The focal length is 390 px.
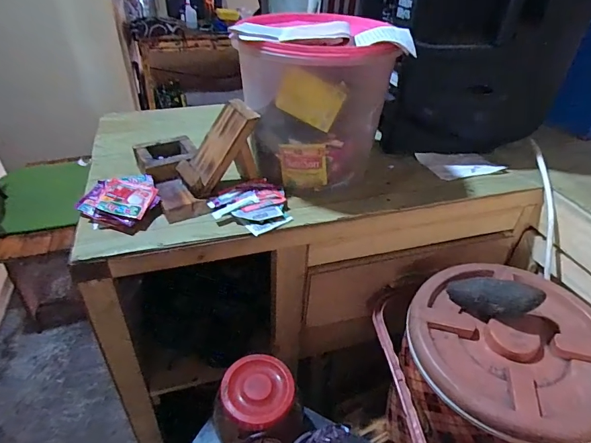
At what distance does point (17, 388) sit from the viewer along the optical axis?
127.3 cm

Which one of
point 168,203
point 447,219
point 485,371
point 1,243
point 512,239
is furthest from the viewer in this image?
point 1,243

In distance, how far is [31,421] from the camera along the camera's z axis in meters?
1.243

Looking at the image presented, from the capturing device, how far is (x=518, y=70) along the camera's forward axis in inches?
25.96

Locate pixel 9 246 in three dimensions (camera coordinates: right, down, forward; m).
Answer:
(-0.966, 0.085, 1.301)

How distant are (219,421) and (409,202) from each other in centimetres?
45.3

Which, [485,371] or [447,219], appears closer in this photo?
[485,371]

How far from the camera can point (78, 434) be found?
1.286 metres

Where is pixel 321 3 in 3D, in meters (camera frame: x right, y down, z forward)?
(0.070, -0.597, 1.079)

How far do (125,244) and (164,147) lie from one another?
23.1 centimetres

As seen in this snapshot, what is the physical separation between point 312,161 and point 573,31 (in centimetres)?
45.6

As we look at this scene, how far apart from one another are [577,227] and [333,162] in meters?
0.416

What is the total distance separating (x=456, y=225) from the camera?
2.297 feet

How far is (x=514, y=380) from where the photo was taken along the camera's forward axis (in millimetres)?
500

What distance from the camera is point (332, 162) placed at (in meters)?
0.637

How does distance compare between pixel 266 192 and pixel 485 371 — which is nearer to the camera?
pixel 485 371

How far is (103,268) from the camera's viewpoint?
536 millimetres

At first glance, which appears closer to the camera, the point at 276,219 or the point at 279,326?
the point at 276,219

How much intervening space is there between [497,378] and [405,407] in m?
0.131

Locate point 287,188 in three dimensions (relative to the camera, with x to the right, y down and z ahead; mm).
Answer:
(-13, -56, 657)

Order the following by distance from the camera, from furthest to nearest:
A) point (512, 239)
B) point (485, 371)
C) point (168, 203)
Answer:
point (512, 239) → point (168, 203) → point (485, 371)

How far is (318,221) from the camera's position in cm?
61.0

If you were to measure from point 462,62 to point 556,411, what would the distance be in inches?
20.74
